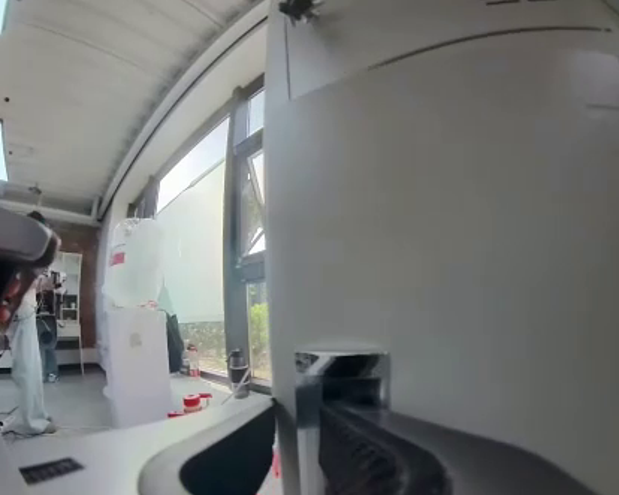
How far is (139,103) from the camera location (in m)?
1.862

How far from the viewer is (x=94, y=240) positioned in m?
3.078

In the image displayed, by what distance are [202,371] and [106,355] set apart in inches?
27.36

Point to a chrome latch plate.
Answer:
(343, 361)

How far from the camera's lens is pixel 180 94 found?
171.5 cm

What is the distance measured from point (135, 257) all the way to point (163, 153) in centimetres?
186.8

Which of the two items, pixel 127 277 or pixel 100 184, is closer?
pixel 127 277

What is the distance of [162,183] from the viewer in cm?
245.9

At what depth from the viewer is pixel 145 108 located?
1.937 metres

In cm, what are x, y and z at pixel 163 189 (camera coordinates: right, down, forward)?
(-169.8, -74.0, 239.2)

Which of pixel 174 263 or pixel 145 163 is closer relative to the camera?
pixel 174 263

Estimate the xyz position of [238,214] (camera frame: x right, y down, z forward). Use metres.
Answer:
(-0.436, -0.211, 1.371)

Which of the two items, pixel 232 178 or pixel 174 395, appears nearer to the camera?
pixel 174 395

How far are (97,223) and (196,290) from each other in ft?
11.223

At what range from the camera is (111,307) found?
0.869 metres

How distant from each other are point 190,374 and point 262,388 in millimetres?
602

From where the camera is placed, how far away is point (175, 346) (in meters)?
1.481

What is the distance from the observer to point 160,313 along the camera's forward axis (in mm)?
951
